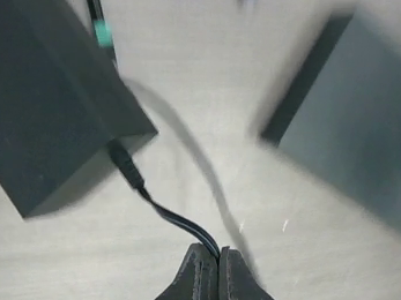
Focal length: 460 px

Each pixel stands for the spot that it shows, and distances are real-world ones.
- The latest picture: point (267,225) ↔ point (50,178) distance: 177 millimetres
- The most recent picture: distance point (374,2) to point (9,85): 245 millimetres
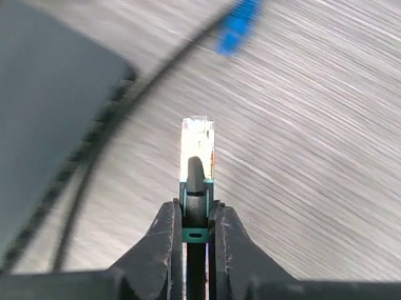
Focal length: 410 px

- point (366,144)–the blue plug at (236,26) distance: 111 millimetres
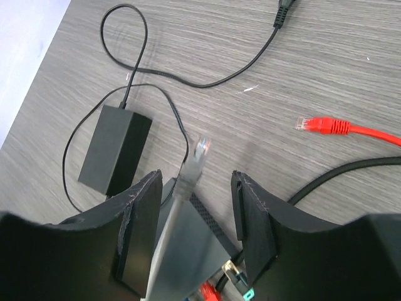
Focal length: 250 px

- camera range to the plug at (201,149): 158 millimetres
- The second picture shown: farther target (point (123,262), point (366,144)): Point (366,144)
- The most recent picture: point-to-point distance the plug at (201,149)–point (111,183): 170 millimetres
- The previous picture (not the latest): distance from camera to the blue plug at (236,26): 270 millimetres
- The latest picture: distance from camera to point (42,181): 400 millimetres
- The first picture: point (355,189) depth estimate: 302 millimetres
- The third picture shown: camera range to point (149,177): 130 millimetres
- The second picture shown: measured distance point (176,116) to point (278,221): 91 millimetres
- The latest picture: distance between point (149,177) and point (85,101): 317 millimetres
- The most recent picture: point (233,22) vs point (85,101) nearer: Point (233,22)
